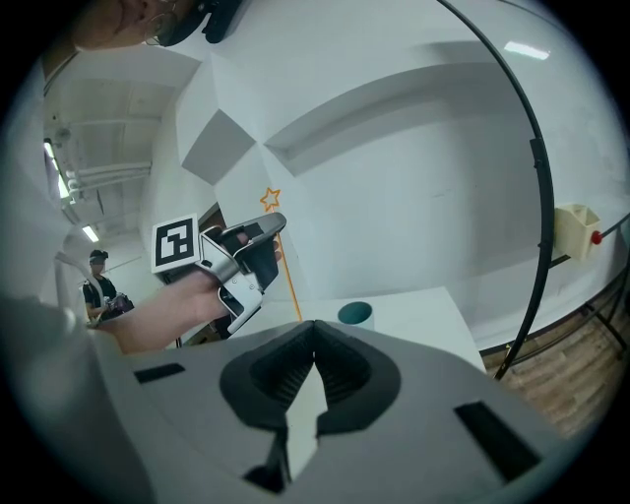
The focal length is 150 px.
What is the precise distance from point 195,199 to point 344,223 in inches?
43.23

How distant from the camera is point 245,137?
1.575 feet

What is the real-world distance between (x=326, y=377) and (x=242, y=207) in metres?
0.71

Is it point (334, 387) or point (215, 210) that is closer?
point (334, 387)

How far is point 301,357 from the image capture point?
0.285 ft

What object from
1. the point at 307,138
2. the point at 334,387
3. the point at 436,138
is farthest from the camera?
the point at 307,138

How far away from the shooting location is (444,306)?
1.086ft

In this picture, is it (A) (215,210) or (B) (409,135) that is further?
(A) (215,210)

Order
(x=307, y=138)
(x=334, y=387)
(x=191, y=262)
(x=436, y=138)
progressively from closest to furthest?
(x=334, y=387) → (x=191, y=262) → (x=436, y=138) → (x=307, y=138)

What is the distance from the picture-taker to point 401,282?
63.1 cm

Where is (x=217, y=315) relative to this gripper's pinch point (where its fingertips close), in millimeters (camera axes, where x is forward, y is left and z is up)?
(56, 119, -30)

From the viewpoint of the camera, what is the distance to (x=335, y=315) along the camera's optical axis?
1.634 feet

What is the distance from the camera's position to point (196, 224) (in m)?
0.15

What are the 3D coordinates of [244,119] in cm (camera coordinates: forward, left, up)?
(44.8, 28.2, 52.7)

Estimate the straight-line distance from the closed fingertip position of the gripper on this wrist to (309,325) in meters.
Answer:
0.01

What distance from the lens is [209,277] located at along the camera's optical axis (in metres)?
0.16

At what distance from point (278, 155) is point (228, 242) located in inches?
24.03

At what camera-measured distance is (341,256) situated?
0.72 metres

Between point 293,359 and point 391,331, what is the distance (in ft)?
1.23

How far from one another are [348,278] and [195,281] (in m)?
0.68

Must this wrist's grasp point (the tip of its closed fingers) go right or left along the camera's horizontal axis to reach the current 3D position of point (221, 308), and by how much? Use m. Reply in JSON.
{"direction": "left", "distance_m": 0.112}

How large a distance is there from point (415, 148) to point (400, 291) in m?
0.63

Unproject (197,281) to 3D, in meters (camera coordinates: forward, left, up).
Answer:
(0.150, 0.141, -0.036)

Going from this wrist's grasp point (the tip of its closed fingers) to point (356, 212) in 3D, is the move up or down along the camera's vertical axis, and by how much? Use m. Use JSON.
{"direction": "up", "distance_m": 0.221}

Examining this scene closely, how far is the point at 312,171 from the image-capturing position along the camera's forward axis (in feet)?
2.10

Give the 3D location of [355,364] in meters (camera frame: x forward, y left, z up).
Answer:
(0.063, -0.021, -0.058)

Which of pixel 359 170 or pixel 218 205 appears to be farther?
pixel 218 205
